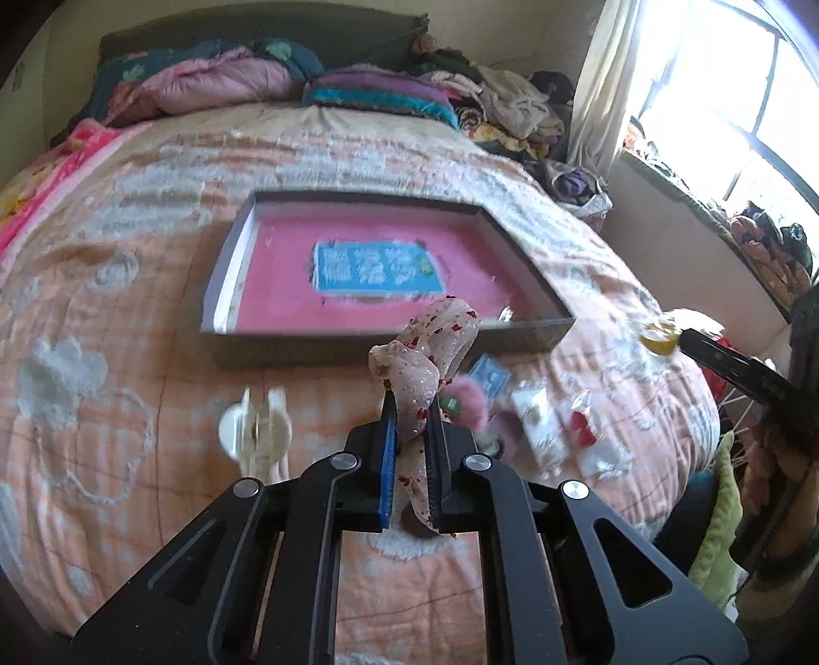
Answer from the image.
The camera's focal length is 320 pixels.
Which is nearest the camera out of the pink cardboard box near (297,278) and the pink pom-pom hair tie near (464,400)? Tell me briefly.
That would be the pink pom-pom hair tie.
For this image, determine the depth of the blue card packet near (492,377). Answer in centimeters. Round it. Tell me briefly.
It's roughly 22 centimeters from the lens.
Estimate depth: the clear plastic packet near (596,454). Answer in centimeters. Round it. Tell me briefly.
The clear plastic packet near (596,454) sits about 21 centimeters away.
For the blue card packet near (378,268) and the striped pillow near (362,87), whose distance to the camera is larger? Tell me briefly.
The striped pillow, I'd say.
